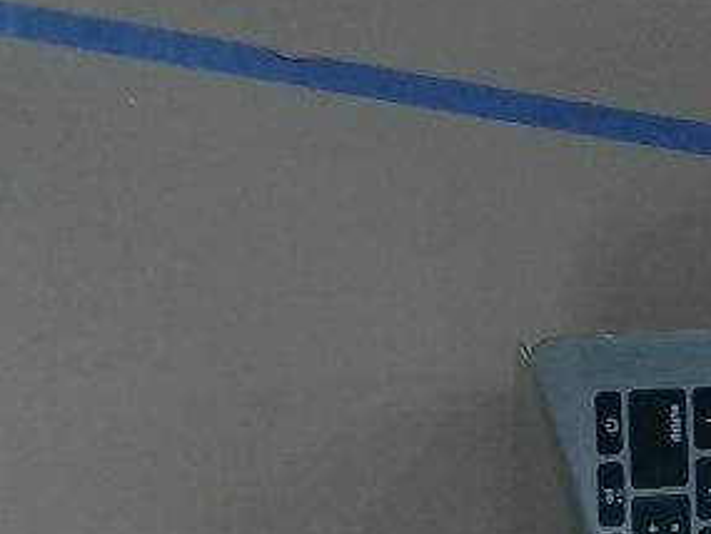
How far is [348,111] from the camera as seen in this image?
0.348 metres

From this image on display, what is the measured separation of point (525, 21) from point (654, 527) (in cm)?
15.6

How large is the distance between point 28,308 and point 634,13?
0.201 m

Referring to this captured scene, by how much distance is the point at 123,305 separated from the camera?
13.56 inches

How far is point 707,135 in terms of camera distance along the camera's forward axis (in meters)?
0.349

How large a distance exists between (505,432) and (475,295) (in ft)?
0.137

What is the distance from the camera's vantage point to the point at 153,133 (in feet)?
1.134

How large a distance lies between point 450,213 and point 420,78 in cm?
4.2

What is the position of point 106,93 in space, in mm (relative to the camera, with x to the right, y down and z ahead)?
(-73, -51, 345)

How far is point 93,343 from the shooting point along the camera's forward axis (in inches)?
13.54

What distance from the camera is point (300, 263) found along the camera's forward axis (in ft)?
1.137

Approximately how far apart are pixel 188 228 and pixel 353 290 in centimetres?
5.1

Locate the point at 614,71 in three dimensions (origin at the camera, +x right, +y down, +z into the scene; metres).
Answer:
(0.080, -0.061, 0.350)

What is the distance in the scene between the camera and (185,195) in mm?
346

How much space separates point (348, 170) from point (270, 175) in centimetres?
2.3

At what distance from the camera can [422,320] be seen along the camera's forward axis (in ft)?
1.139

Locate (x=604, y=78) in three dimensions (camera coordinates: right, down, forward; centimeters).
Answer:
(7.7, -5.8, 35.0)

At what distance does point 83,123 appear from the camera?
1.132 feet
